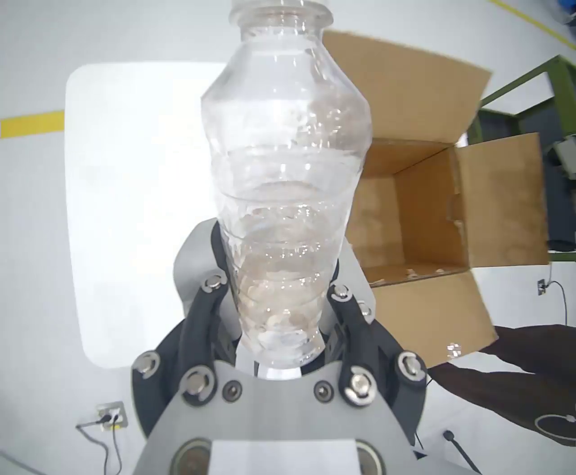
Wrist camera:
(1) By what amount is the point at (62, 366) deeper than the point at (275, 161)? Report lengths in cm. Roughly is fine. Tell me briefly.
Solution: I'd say 32 cm.
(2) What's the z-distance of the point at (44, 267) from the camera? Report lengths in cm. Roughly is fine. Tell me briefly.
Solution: The point at (44, 267) sits about 38 cm away.
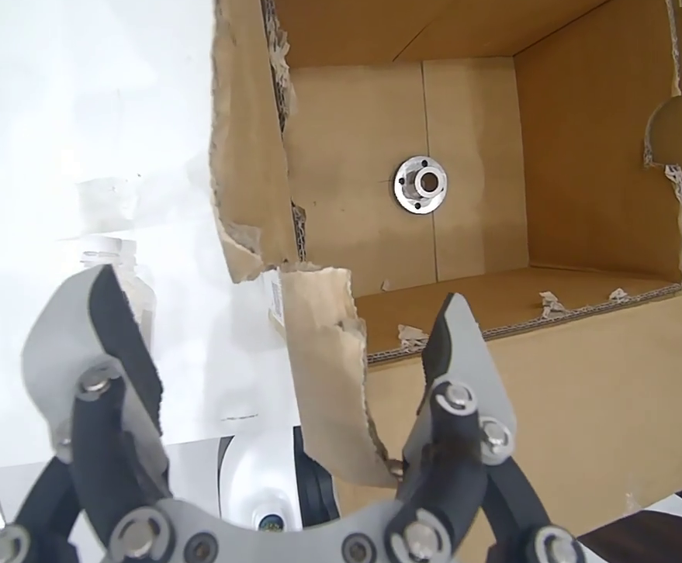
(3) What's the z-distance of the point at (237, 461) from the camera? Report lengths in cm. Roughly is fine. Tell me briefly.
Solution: The point at (237, 461) sits about 68 cm away.
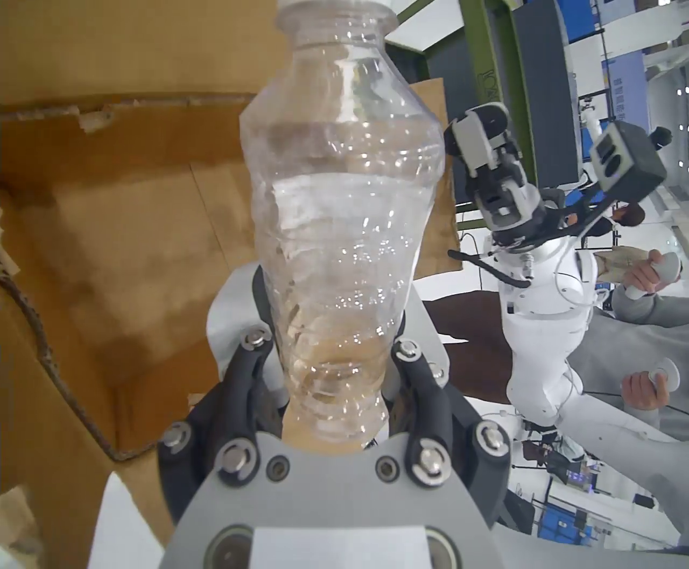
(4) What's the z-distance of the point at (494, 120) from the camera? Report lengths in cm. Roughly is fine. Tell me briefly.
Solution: The point at (494, 120) sits about 23 cm away.
